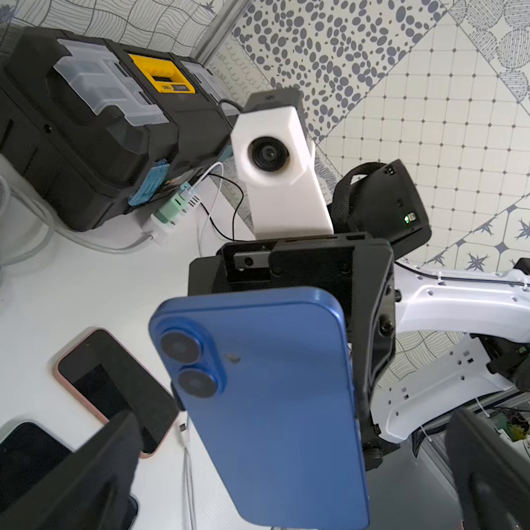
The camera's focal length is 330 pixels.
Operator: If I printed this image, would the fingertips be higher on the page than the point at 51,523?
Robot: Yes
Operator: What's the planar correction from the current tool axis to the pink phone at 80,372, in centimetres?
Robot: Left by 24.4 cm, down by 20.7 cm
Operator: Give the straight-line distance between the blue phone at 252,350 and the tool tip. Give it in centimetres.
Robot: ~3.1 cm
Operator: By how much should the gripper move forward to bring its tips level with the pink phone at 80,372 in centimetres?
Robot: ~21.1 cm
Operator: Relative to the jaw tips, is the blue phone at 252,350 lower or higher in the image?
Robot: Higher
